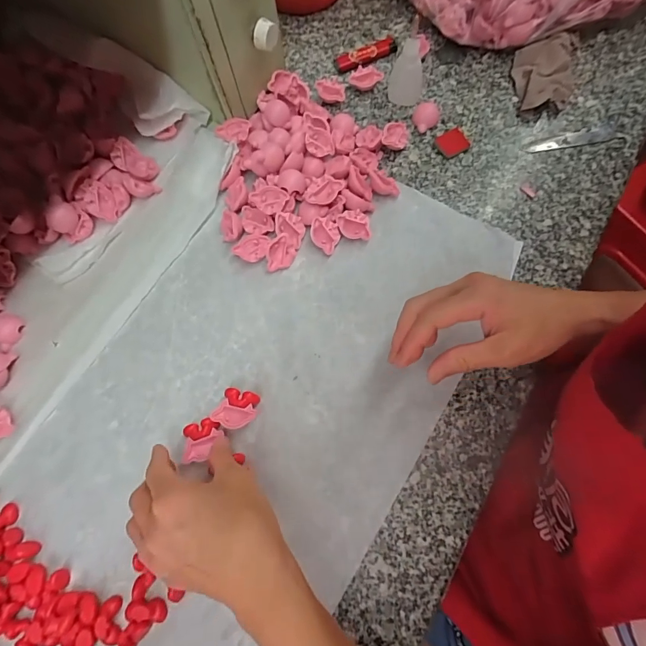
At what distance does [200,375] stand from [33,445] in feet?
0.514

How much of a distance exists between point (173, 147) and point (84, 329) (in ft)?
0.684

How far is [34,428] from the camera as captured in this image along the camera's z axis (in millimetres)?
346

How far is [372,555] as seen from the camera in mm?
309

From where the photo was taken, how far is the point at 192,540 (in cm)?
23.1

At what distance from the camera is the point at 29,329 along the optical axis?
0.360 metres

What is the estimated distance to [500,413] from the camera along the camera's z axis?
336 millimetres

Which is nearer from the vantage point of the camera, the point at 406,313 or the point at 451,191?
the point at 406,313

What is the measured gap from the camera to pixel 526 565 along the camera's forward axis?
12.46 inches

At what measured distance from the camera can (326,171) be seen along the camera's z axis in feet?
1.356

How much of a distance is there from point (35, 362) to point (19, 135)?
233 mm

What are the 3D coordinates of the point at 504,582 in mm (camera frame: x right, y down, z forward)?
(152, 217, 323)

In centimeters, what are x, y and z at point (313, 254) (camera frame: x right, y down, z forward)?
(-1.0, -7.0, 39.1)

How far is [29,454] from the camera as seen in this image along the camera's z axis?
342 mm

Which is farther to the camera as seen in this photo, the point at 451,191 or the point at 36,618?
the point at 451,191

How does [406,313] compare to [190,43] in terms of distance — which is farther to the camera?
[190,43]

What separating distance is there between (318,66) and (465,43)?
171mm

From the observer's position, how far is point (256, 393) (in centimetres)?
35.0

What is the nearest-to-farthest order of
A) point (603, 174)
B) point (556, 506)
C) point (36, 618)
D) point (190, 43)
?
1. point (556, 506)
2. point (36, 618)
3. point (190, 43)
4. point (603, 174)

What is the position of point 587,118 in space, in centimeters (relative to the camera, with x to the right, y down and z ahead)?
(29.0, -22.4, 42.3)

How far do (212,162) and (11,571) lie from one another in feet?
1.330

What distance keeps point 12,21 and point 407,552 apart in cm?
61.2

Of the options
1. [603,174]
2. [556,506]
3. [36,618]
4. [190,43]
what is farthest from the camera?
[603,174]
